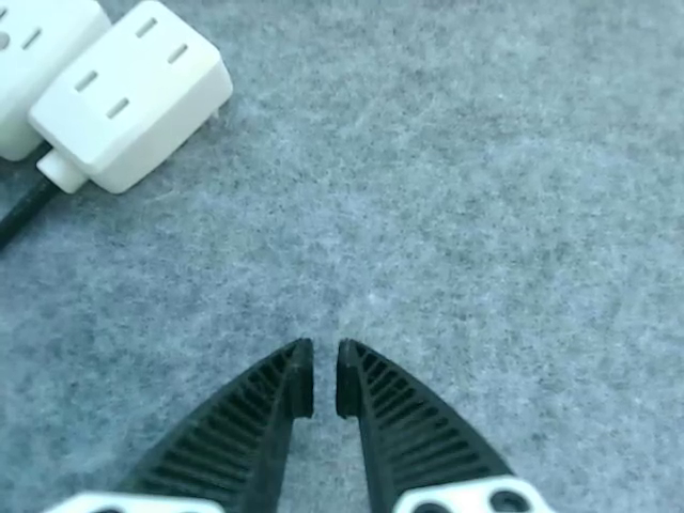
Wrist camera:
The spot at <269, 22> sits 15 centimeters from the camera.
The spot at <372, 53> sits 15 centimeters from the camera.
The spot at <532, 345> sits 13 centimeters from the camera.
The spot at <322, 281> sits 14 centimeters from the camera.
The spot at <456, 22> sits 16 centimeters from the camera.
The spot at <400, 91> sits 15 centimeters from the camera.
